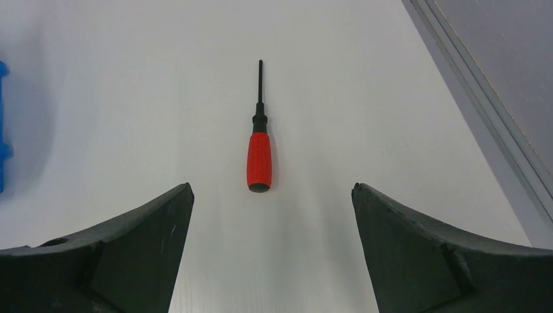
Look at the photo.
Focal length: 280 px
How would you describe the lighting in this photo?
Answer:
Soft and fairly even, slightly dim
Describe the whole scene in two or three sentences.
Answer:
A screwdriver with a red and black handle lies on a plain, pale surface, its thin dark shaft pointing toward the top of the photo. Two dark gripper fingers reach in from the bottom corners. Part of a bright blue object shows at the left edge, and a grey strip runs along the right side.
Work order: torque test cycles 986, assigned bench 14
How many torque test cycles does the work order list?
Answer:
The work order lists 986 torque test cycles.
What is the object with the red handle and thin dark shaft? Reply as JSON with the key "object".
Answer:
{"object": "screwdriver"}
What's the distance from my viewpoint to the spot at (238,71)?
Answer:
approximately 330 mm
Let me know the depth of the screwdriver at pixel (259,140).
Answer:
approximately 268 mm
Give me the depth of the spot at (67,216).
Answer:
approximately 268 mm
